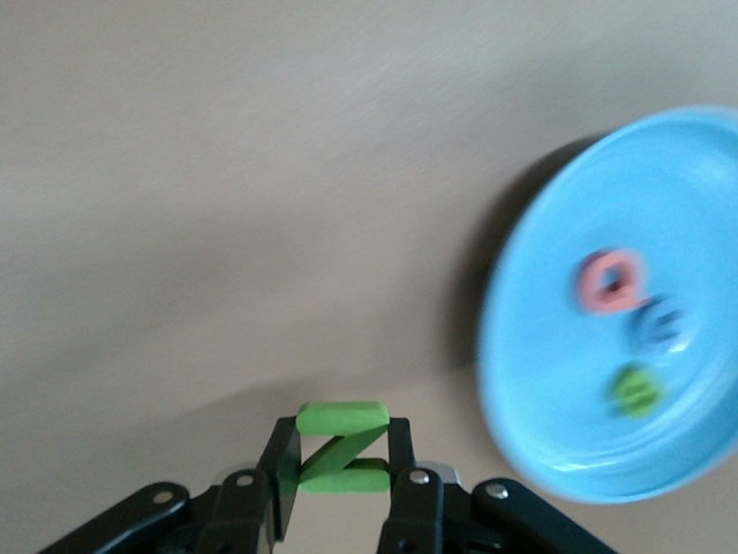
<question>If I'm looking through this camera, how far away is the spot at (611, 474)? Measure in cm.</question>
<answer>24.0 cm</answer>
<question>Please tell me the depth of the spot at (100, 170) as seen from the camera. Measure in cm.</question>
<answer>16.5 cm</answer>
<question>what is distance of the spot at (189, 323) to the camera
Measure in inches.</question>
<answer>7.3 in</answer>
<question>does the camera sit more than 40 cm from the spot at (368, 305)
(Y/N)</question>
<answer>N</answer>
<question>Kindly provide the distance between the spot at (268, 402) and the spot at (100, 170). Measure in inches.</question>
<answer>4.6 in</answer>
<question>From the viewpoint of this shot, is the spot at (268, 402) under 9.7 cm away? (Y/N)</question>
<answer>N</answer>
